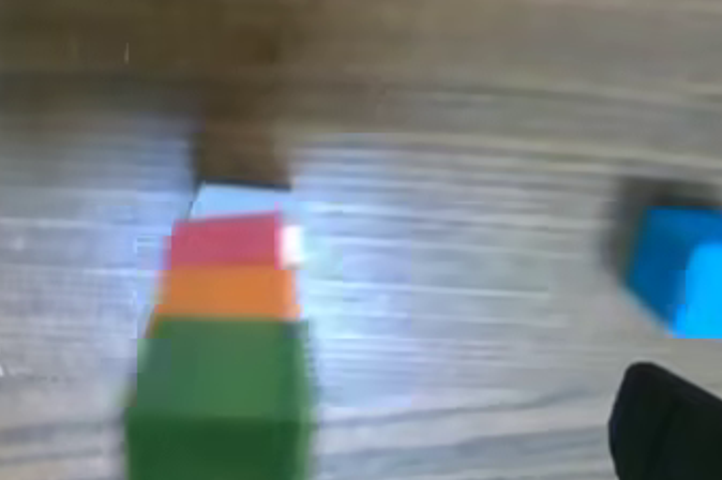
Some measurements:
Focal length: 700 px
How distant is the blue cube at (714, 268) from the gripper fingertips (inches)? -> 5.1 inches
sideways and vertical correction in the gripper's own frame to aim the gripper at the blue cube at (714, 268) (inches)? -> right by 4.2 inches, down by 1.0 inches
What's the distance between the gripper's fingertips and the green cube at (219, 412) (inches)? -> 0.5 inches
